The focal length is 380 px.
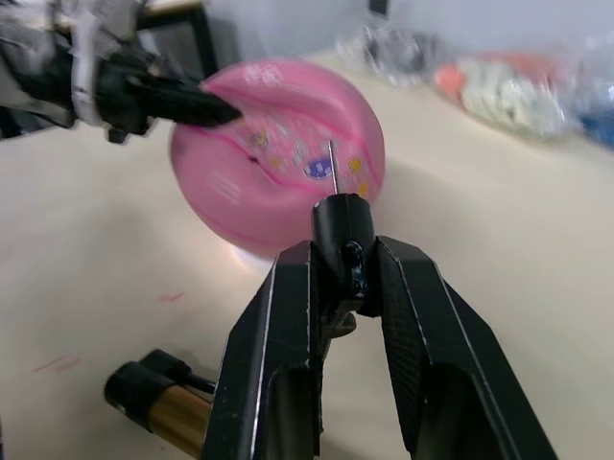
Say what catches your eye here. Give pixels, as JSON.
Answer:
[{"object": "needle", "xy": [334, 176]}]

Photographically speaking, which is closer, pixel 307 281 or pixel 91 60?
pixel 307 281

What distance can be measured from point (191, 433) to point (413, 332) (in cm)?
19.3

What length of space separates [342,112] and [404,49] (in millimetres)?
452

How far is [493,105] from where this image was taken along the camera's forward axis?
0.499 meters

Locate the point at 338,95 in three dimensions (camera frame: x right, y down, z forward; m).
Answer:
(0.022, -0.095, 0.270)

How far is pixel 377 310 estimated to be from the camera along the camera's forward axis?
8.7 cm

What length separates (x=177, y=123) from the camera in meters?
0.292

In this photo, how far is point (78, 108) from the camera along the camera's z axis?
0.905 ft

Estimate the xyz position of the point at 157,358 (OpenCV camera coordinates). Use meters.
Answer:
(-0.104, 0.091, 0.261)

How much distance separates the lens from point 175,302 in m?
0.326

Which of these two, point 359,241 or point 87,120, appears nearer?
point 359,241

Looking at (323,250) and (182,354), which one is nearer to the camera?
(323,250)

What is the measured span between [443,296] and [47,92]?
31.2 centimetres

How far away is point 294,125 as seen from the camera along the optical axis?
0.935 ft

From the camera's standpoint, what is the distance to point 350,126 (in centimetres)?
26.6

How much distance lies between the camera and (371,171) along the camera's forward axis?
26.5 cm
